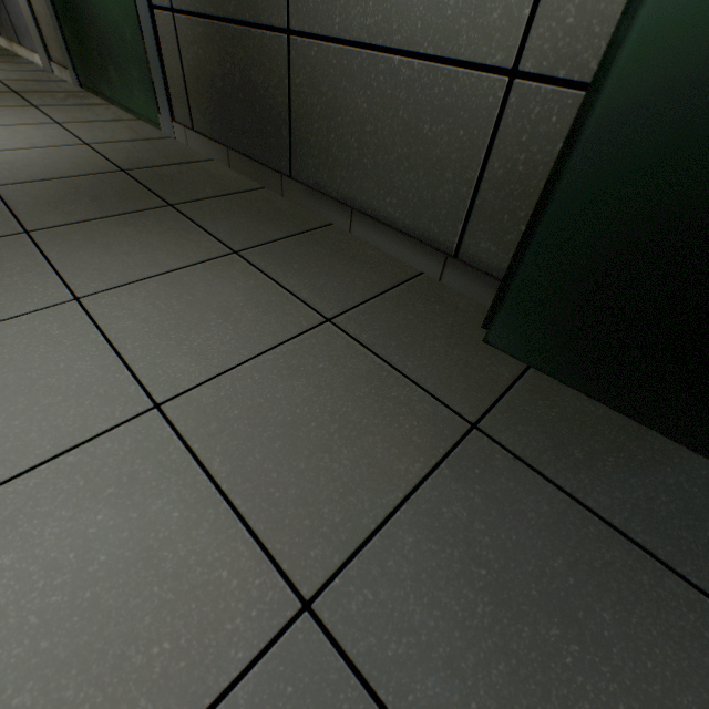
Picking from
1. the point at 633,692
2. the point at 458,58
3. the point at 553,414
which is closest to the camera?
the point at 633,692

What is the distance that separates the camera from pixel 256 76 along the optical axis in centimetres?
153

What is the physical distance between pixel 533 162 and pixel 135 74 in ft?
8.56

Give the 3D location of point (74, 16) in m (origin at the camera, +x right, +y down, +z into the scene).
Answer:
(-1.98, -2.40, 2.51)

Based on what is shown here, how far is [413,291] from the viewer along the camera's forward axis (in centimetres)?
122

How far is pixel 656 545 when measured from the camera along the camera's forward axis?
2.18ft

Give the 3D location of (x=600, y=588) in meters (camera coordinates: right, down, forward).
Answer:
(0.42, 0.40, 0.60)

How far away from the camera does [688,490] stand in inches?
29.9

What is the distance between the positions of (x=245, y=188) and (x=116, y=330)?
1125 mm

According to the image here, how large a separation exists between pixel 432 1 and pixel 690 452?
4.33 ft

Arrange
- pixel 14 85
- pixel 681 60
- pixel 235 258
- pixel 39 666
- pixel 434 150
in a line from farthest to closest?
pixel 14 85 → pixel 235 258 → pixel 434 150 → pixel 681 60 → pixel 39 666

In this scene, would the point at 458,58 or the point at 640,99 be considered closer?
the point at 640,99

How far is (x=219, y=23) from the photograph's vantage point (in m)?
1.55

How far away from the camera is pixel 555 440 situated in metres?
0.82

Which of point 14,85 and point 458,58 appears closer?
point 458,58

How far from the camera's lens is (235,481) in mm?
664

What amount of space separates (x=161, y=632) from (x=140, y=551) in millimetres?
124

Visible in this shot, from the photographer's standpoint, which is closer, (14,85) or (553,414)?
(553,414)

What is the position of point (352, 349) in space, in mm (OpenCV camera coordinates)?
(-5, -14, 971)

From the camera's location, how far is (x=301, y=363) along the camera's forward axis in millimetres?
909

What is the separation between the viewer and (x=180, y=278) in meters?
1.13

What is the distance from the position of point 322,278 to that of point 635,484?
3.29ft

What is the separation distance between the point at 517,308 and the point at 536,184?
36cm
